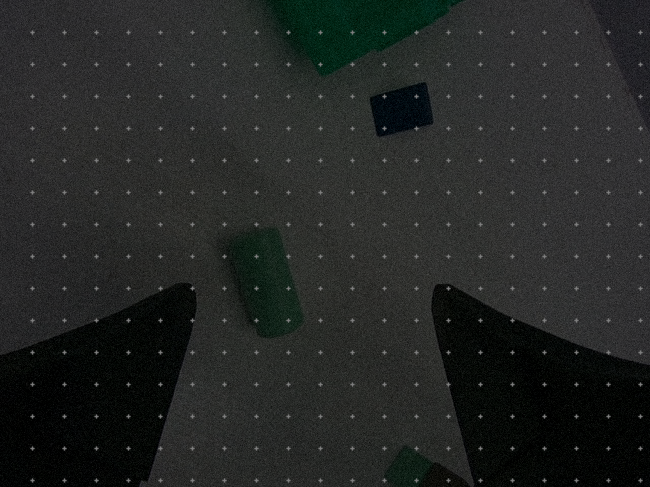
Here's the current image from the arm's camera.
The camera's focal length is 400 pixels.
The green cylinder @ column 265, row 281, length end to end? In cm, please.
I'd guess 6.1cm.

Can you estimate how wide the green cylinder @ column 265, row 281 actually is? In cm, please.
2.9cm, roughly.

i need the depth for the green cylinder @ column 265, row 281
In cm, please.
That's 21.5cm.

